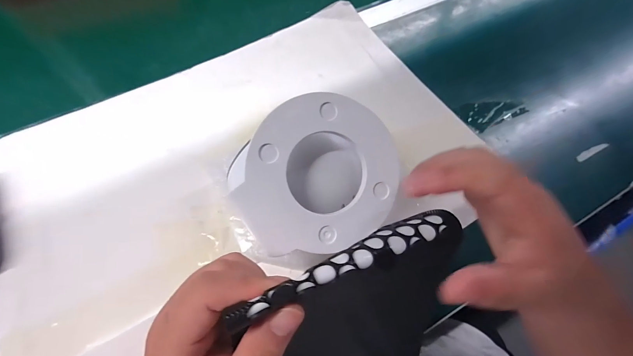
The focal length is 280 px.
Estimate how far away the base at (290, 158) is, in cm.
18.3
